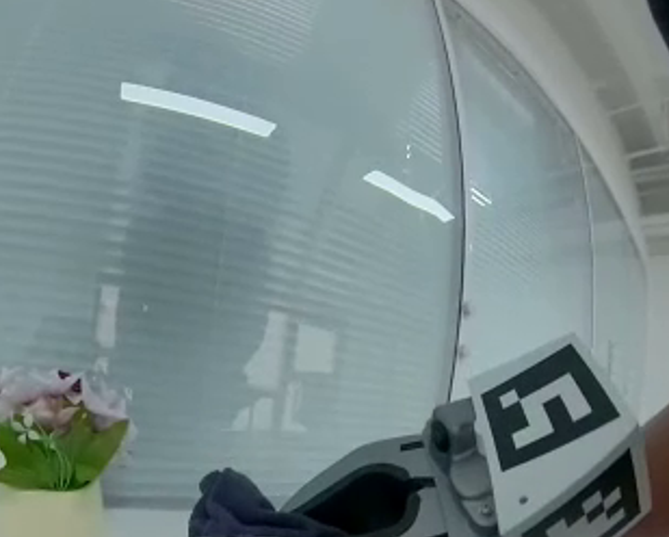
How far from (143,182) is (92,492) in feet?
1.370

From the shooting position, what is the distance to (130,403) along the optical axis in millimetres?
353

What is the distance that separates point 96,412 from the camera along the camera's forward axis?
0.803 feet

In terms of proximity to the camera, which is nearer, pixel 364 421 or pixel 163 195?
pixel 163 195

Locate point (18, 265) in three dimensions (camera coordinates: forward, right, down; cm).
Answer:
(30.7, -39.5, -3.6)

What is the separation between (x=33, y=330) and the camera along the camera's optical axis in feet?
0.987

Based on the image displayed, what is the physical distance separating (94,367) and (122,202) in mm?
236

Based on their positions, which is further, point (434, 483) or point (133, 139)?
point (133, 139)

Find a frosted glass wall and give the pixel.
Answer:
[185, 211]

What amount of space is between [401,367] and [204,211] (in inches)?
18.06

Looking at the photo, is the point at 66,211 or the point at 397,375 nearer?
the point at 66,211

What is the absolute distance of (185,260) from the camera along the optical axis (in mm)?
441

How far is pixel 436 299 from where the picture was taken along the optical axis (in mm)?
731

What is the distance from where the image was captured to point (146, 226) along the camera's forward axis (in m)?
0.419

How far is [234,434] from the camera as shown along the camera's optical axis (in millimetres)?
427

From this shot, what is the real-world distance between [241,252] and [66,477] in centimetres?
38.6

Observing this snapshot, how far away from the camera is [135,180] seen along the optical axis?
424 mm

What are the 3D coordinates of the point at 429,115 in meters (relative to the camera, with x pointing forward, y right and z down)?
(0.853, 0.241, -0.377)
